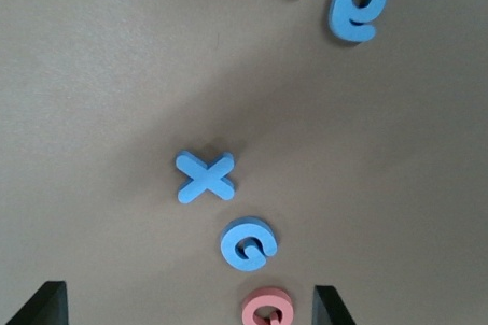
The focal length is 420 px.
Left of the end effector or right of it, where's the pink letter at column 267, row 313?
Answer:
right
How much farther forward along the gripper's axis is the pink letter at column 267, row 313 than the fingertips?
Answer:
~0.100 meters
